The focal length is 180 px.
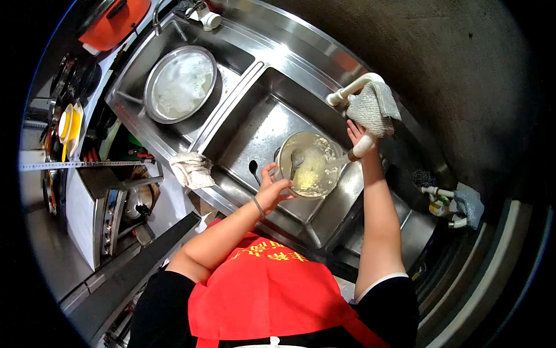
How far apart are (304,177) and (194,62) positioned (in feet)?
2.29

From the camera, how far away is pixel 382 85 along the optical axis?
8.82 inches

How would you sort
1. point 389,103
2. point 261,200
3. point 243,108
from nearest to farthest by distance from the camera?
point 389,103
point 261,200
point 243,108

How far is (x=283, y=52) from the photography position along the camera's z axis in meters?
0.51

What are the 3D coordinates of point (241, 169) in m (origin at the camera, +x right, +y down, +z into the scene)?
(-0.208, 0.017, 0.756)

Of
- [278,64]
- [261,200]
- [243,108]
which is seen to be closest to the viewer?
[261,200]

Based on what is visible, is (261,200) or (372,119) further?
(261,200)

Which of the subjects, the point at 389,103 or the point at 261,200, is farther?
the point at 261,200

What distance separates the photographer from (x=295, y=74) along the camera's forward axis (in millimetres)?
527

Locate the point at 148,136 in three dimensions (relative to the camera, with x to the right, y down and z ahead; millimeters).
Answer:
(-509, -102, 490)

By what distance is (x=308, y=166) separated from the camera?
52.7 cm

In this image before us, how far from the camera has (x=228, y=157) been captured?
0.74 m

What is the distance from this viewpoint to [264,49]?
0.50 metres

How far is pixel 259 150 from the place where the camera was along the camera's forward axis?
765 mm

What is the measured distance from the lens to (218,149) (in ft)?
2.34

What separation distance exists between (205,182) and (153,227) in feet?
4.29

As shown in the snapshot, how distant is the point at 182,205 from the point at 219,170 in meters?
0.78

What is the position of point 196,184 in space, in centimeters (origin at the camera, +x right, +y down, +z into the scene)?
(-28.3, 6.0, 48.6)

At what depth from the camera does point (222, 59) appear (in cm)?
69.7

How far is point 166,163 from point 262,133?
16.66 inches

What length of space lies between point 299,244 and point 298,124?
509 millimetres

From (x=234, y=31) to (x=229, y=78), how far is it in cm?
27.0
